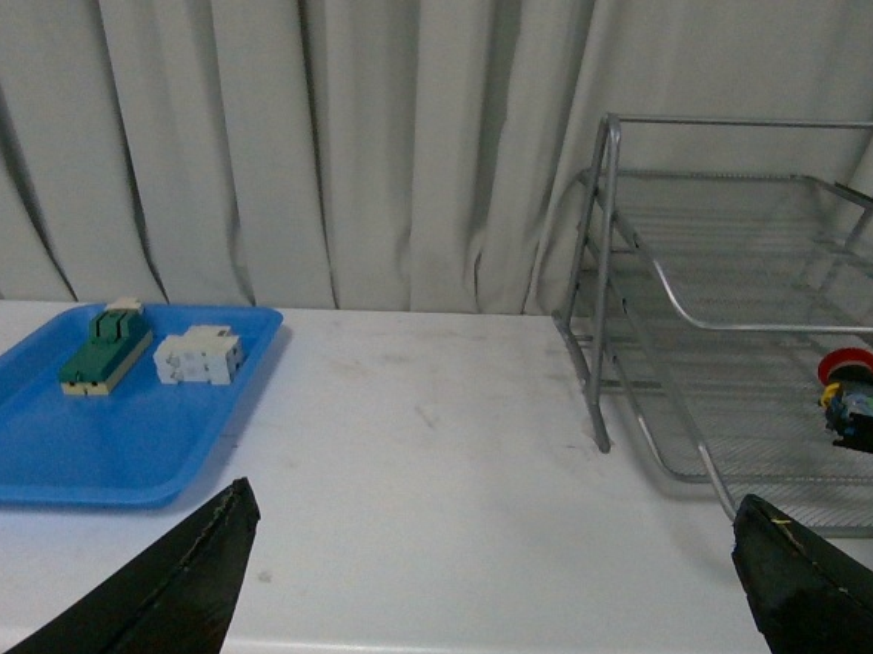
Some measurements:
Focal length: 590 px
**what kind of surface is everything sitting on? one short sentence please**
it's a smooth white tabletop with a few faint marks on it.

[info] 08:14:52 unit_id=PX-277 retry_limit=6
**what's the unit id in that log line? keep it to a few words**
it's PX-277

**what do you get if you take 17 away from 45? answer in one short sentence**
45 minus 17 is 28.

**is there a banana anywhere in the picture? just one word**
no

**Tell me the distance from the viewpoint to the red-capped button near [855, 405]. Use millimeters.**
384 millimeters

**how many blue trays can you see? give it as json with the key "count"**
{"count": 1}

